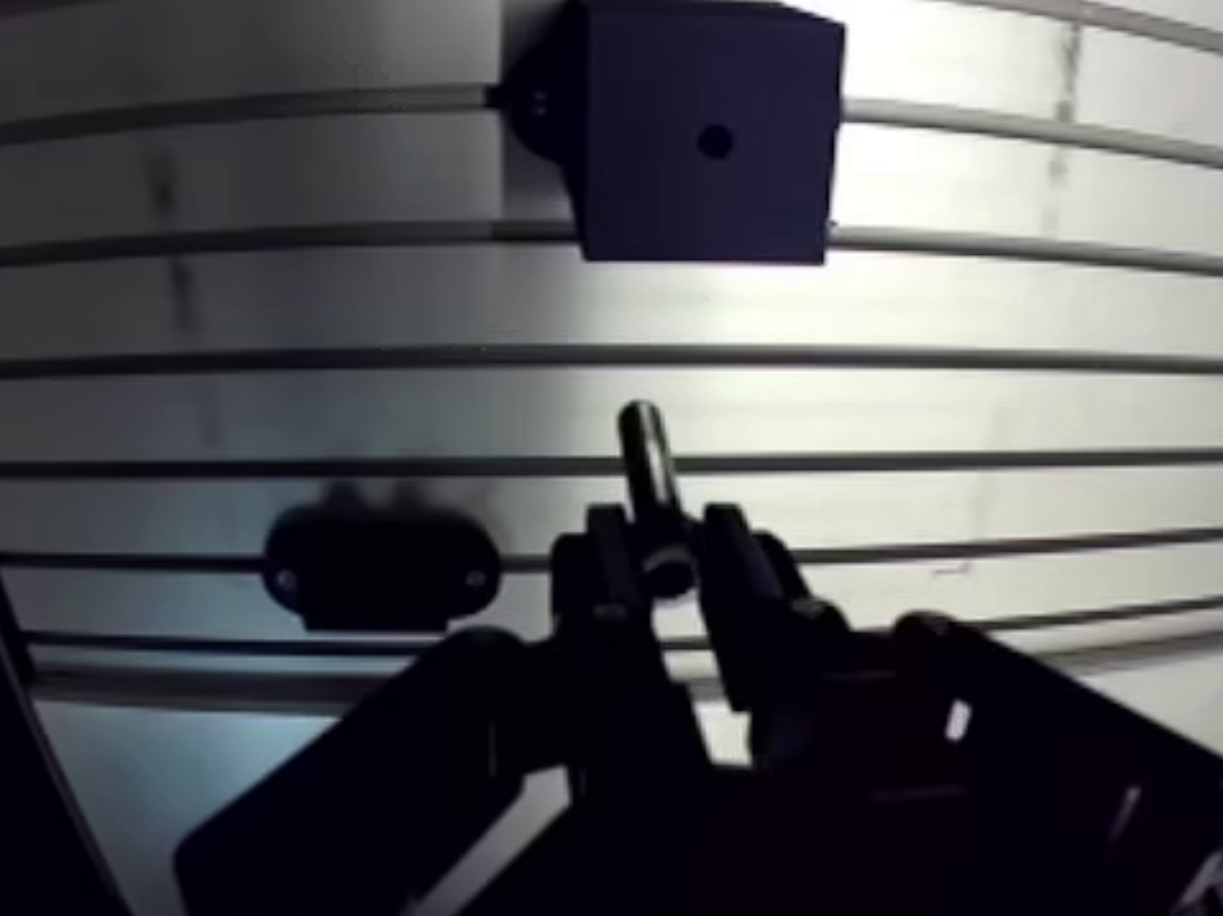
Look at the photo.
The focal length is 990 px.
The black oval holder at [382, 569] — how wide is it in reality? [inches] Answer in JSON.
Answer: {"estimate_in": 2.3}
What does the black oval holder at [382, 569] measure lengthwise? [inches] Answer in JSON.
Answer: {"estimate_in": 4.1}
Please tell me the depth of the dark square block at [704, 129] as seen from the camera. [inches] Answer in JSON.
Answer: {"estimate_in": 10.6}
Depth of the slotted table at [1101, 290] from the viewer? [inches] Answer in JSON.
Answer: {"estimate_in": 14.0}
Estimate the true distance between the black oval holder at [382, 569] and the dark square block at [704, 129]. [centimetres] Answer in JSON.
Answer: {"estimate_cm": 23.1}
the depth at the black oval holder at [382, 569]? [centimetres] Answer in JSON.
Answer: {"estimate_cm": 41.5}
